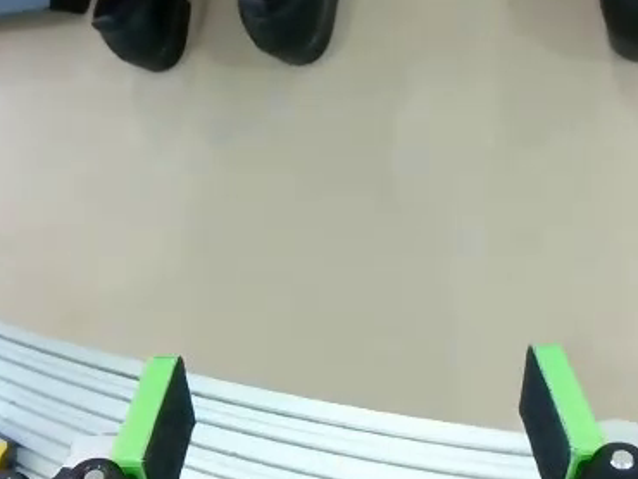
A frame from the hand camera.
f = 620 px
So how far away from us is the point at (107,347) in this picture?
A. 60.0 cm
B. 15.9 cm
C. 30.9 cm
A. 60.0 cm
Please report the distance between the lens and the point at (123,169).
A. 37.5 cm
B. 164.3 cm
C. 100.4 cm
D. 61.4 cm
D. 61.4 cm
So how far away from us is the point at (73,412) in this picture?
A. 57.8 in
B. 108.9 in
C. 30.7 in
C. 30.7 in
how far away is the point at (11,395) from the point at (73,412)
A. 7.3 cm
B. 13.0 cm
B. 13.0 cm
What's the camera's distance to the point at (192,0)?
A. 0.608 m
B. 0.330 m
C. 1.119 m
A. 0.608 m
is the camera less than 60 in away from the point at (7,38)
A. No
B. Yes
B. Yes
